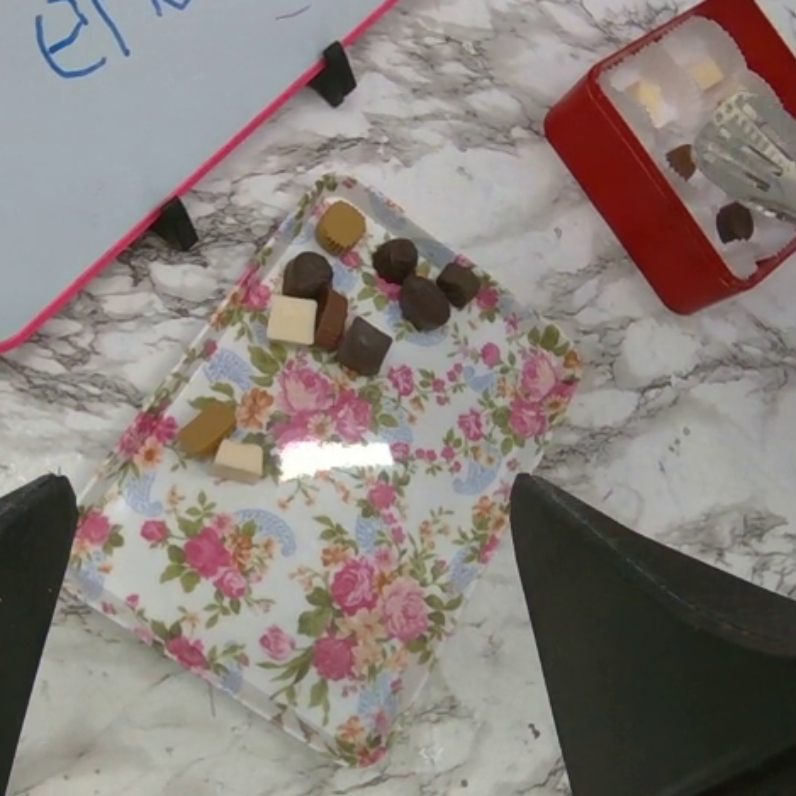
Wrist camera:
Q: is the flowered tray at (291,579) thinner than 40 cm across
Options: Yes | No
A: Yes
Q: Of the red box at (635,201) and the chocolate at (362,353), which one is farther from the camera?
Options: the red box | the chocolate
A: the red box
Q: Let me know the depth of the flowered tray at (291,579).
Options: 41 cm | 21 cm
A: 41 cm
